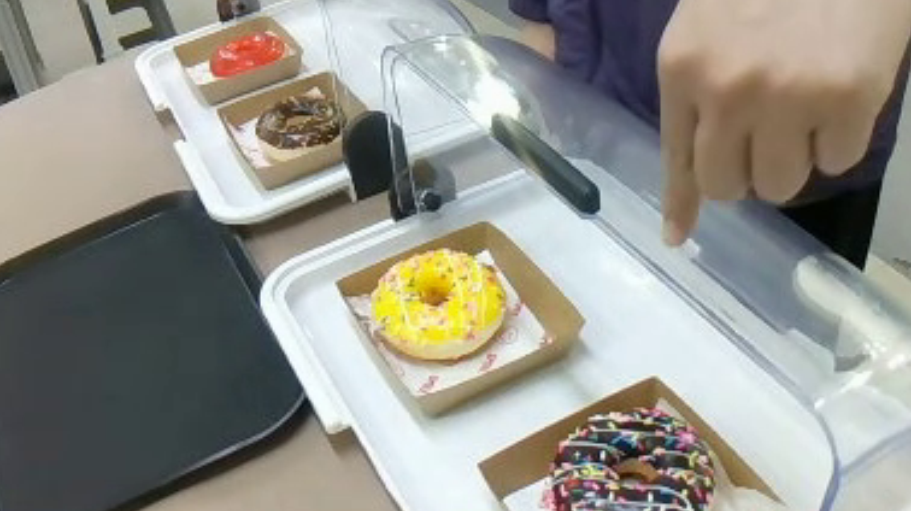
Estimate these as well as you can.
Operator: Please work out how wide the yellow donut at (442, 300) is.
[A] 4 inches
[B] 7 inches
Robot: [A] 4 inches
Operator: Which sits in front relative to the camera, the yellow donut at (442, 300) or the sprinkled donut at (635, 476)?
[A] the yellow donut
[B] the sprinkled donut
Robot: [B] the sprinkled donut
Operator: Distance between the black tray at (126, 367) and the yellow donut at (442, 300) please
[A] 10 inches
[B] 17 inches
Robot: [A] 10 inches
